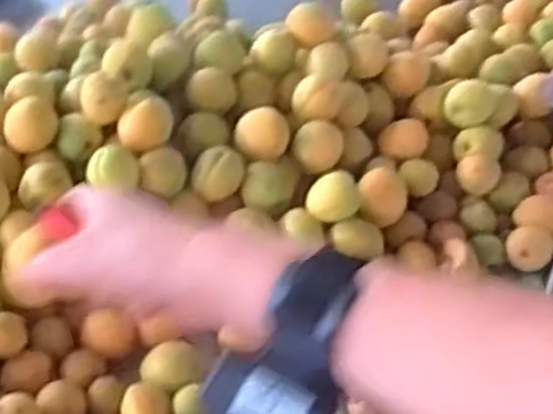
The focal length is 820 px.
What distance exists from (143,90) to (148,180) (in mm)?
91

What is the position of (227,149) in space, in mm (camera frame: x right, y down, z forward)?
(-41, -46, 676)

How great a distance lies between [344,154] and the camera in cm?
74.3

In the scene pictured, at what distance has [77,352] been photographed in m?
0.62

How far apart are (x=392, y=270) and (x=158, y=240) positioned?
11.9 centimetres

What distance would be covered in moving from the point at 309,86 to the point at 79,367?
30.9 cm

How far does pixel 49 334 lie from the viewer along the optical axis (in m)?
0.63

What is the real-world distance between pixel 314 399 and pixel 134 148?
1.191ft

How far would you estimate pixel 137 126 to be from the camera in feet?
2.17

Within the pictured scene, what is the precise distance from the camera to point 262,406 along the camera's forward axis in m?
0.36

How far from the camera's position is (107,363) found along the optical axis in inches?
24.59

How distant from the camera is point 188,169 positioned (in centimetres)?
69.6

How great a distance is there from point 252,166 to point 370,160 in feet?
0.39

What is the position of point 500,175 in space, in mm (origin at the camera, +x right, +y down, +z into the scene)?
(192, -25, 750)

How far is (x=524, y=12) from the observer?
0.96 m

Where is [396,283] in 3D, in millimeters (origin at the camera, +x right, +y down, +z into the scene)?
(49, 33, 350)

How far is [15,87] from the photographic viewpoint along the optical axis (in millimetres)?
686
